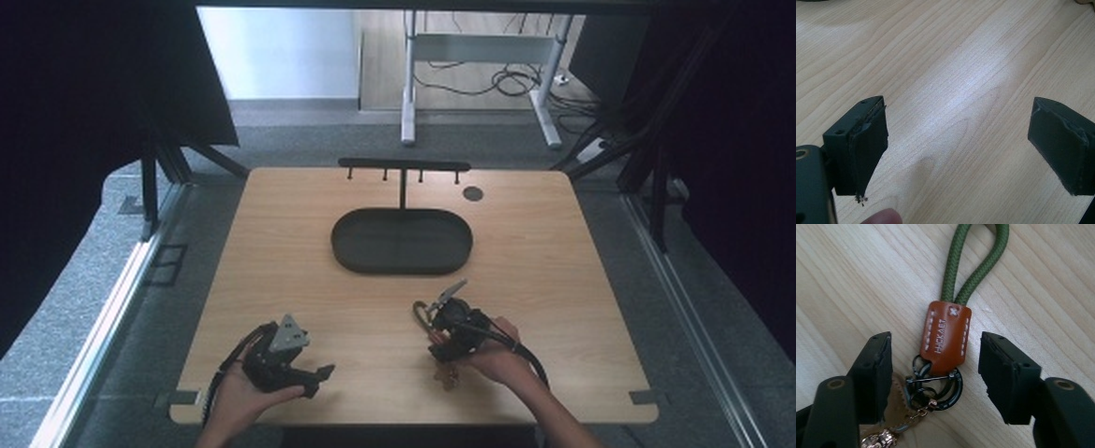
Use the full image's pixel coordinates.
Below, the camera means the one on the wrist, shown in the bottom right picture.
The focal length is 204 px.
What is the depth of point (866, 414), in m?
0.07
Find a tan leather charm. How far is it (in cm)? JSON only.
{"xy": [896, 408], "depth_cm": 11.4}
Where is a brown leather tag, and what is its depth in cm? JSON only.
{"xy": [944, 324], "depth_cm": 10.9}
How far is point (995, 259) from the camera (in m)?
0.12
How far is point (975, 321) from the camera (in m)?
0.12
